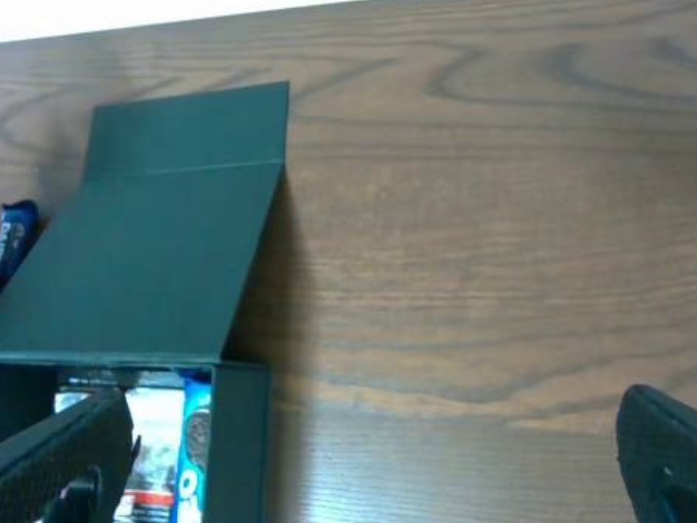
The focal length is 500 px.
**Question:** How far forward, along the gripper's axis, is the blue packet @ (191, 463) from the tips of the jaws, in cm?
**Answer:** Approx. 16.3 cm.

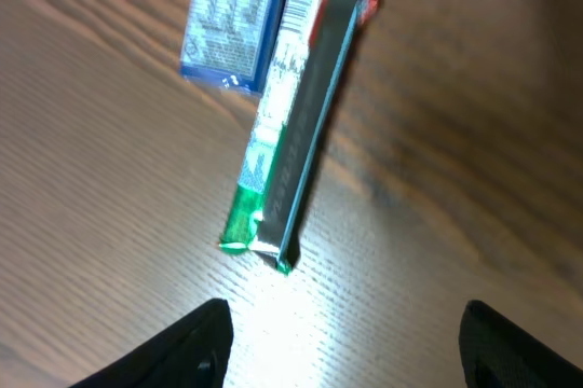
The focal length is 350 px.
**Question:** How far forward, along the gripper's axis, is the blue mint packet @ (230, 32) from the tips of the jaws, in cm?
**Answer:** Approx. 9.3 cm.

